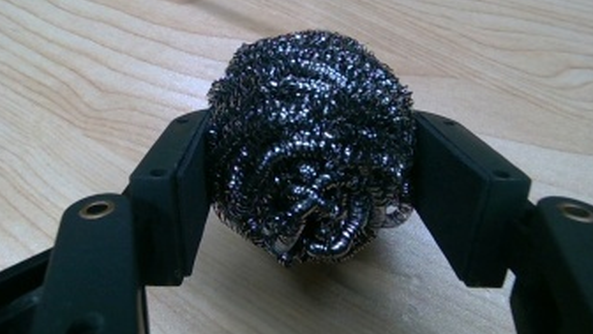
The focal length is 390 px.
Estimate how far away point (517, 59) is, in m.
0.154
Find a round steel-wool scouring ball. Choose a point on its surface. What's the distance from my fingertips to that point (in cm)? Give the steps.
Where the fingertips would meet: at (310, 147), depth ≈ 11.2 cm
Round steel-wool scouring ball: at (313, 124), depth ≈ 7.4 cm
Ahead = object depth - fingertip depth = 7.4 - 11.2 = -3.8 cm
Right of the fingertips ≈ -0.2 cm
Down from the fingertips ≈ -0.7 cm
Straight-line distance = √(ahead² + right² + down²) = √((-3.8)² + (-0.2)² + (-0.7)²) = 3.9 cm
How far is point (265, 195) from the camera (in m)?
0.073
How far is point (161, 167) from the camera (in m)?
0.072
